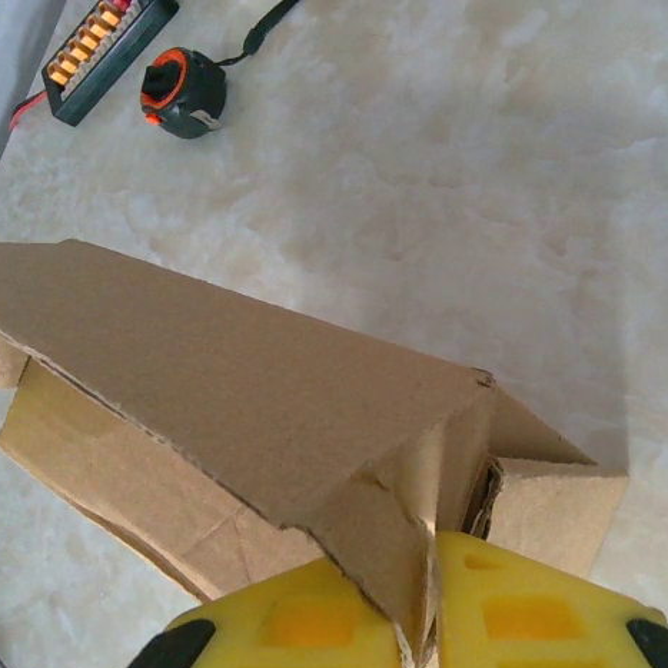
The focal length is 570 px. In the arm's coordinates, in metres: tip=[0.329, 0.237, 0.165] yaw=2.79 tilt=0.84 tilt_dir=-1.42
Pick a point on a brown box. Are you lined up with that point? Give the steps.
Brown box: pixel (239, 435)
Spot straight below the gripper: (603, 525)
Offset right in the picture ≈ -0.009 m
Offset up in the picture ≈ 0.018 m
Picture right, in the arm's axes = (cos(yaw), sin(yaw)) = (cos(2.79), sin(2.79)) = (-0.939, 0.344)
Picture up, in the arm's axes = (-sin(yaw), cos(yaw)) = (-0.344, -0.939)
Move = offset right * picture right + offset up * picture up = -0.009 * (-0.939, 0.344) + 0.018 * (-0.344, -0.939) = (0.002, -0.020) m
Goal = tip + move = (0.329, 0.237) + (0.002, -0.020) = (0.331, 0.217) m
Distance to move = sqrt(0.002^2 + (-0.020)^2) = 0.02010 m
Lined up (within 0.02 m)? 0.02010 >= 0.02, so no
